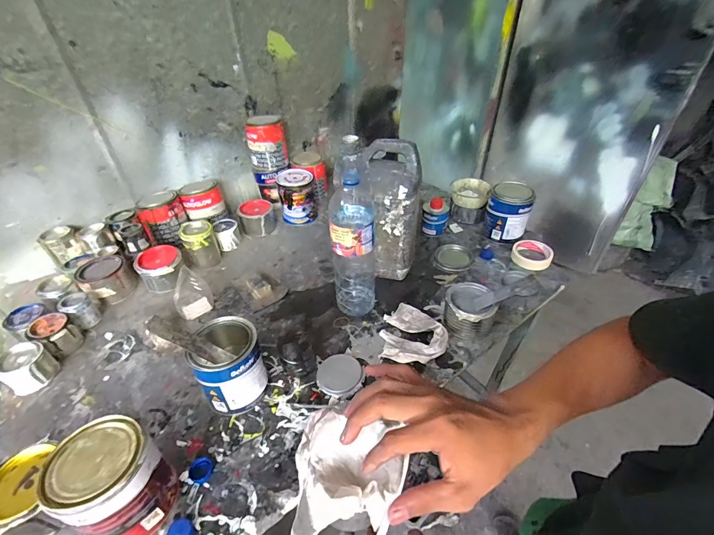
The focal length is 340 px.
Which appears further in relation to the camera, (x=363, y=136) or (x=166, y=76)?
(x=363, y=136)

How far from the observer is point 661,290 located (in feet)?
6.595

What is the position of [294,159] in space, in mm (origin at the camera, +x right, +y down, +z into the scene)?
(-198, -344, 1081)

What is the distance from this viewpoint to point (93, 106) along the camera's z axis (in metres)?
0.788

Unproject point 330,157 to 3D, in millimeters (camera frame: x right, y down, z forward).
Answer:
(-100, -419, 1296)

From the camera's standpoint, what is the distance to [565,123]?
158.6 cm

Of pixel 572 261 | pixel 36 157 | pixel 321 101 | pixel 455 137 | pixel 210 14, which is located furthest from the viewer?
pixel 455 137

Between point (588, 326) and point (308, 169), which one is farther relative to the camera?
point (588, 326)

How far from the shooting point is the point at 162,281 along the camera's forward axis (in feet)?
2.615

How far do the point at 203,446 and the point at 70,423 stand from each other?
237 millimetres

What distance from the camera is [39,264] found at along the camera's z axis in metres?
0.881

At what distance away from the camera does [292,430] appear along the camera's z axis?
555 mm

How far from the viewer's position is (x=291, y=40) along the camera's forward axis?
98.5cm

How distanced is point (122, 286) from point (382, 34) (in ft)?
3.713

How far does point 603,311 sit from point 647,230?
548 mm

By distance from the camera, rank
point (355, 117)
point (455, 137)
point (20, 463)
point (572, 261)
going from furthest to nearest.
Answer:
point (455, 137), point (572, 261), point (355, 117), point (20, 463)

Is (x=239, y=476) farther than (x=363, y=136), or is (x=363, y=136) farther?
(x=363, y=136)

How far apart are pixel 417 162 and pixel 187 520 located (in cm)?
68.1

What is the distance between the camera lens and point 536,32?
4.804 feet

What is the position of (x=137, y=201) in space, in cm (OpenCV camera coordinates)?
(-60.0, -18.0, 93.4)

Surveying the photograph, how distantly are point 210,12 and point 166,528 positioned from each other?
3.445ft

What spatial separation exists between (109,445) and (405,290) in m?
0.611

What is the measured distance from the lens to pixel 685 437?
1133 mm
